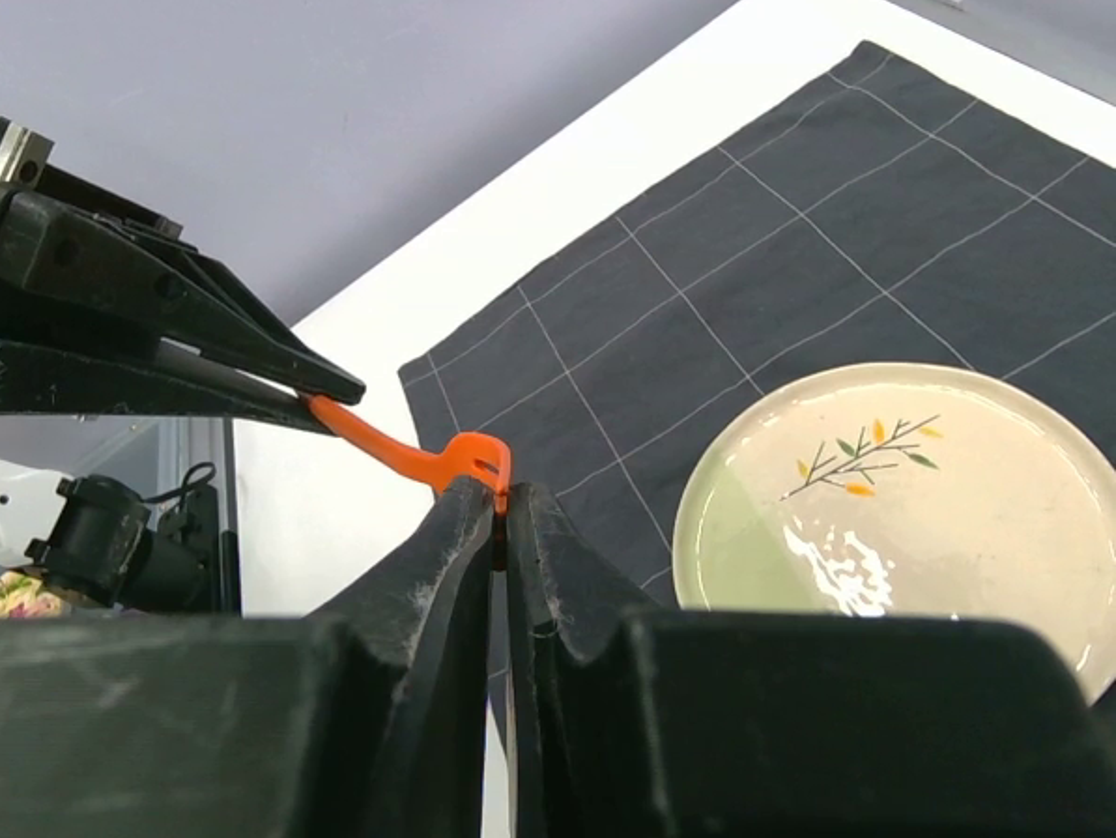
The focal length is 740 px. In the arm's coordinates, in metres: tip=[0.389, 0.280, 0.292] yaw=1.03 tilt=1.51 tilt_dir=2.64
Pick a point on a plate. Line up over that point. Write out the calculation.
Plate: pixel (873, 491)
Spot straight below the gripper: (788, 742)
Gap right in the image ≈ 0.069 m
Gap up in the image ≈ 0.117 m
Image right, in the arm's axes = (cos(yaw), sin(yaw)) = (cos(1.03), sin(1.03)) = (0.515, 0.857)
Image up, in the arm's axes = (-sin(yaw), cos(yaw)) = (-0.857, 0.515)
Move = gap right · image right + gap up · image up = 0.069 · (0.515, 0.857) + 0.117 · (-0.857, 0.515) = (-0.065, 0.119) m
Goal = tip + move = (0.389, 0.280) + (-0.065, 0.119) = (0.324, 0.399) m
Distance to move = √((-0.065)² + 0.119²) = 0.136 m
Already lined up (within 0.02 m)? 0.136 ≥ 0.02, so no
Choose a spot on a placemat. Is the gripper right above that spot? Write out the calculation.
Placemat: pixel (885, 219)
Spot straight below the gripper: (788, 742)
Gap right in the image ≈ 0.125 m
Gap up in the image ≈ 0.301 m
Image right, in the arm's axes = (cos(yaw), sin(yaw)) = (cos(1.03), sin(1.03)) = (0.515, 0.857)
Image up, in the arm's axes = (-sin(yaw), cos(yaw)) = (-0.857, 0.515)
Move = gap right · image right + gap up · image up = 0.125 · (0.515, 0.857) + 0.301 · (-0.857, 0.515) = (-0.194, 0.262) m
Goal = tip + move = (0.389, 0.280) + (-0.194, 0.262) = (0.195, 0.542) m
Distance to move = √((-0.194)² + 0.262²) = 0.326 m
Lined up (within 0.02 m)? 0.326 ≥ 0.02, so no
